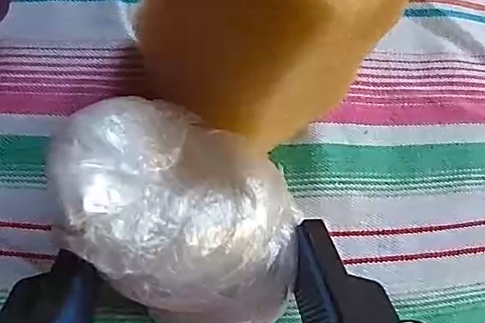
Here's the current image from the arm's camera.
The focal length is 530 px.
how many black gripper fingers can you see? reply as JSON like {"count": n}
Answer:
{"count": 2}
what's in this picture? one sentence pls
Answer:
A lumpy bundle wrapped in shiny clear plastic sits between two black gripper fingers, next to a smooth yellow-orange object on a cloth with pink, green, red and white stripes.
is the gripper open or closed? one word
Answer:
open
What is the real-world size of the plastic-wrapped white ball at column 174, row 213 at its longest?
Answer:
6.0 cm
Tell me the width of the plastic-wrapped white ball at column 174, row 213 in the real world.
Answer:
4.0 cm
